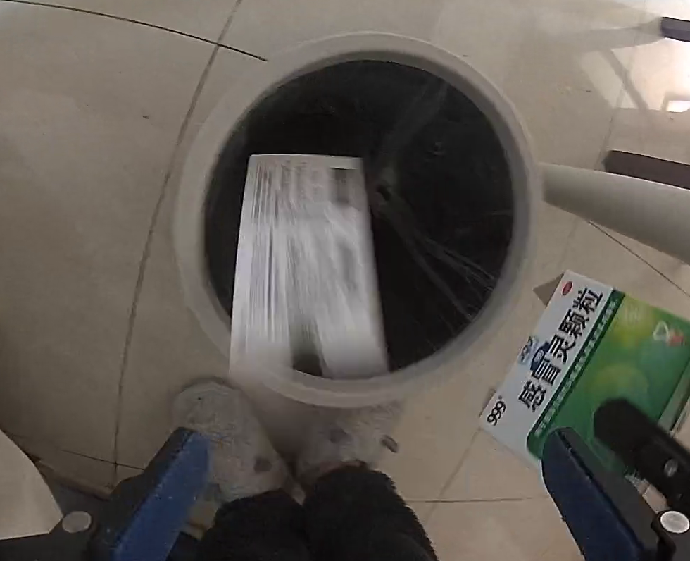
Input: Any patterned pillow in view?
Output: Nope
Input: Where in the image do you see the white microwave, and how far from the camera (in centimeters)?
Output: There isn't a white microwave in this view.
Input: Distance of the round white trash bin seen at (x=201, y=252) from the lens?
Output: 24.7 cm.
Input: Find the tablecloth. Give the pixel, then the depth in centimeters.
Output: The camera can't see the tablecloth from here.
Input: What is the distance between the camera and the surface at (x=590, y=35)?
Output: Roughly 53.2 cm.
